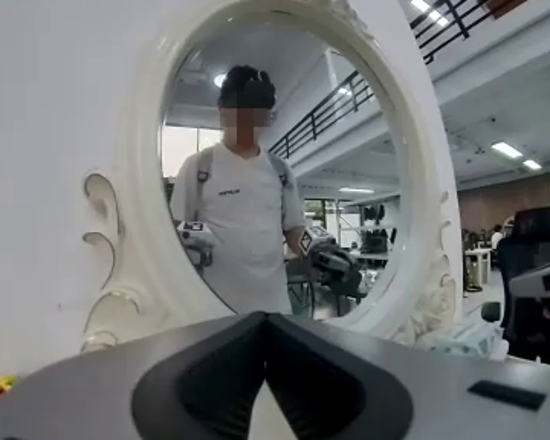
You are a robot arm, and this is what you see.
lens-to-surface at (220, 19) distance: 28.0 cm
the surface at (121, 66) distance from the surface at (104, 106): 6.0 cm
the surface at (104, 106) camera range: 20.9 cm
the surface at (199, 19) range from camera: 25.2 cm
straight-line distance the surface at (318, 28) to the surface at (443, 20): 321.5 cm
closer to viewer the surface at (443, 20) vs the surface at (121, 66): The surface at (121, 66)
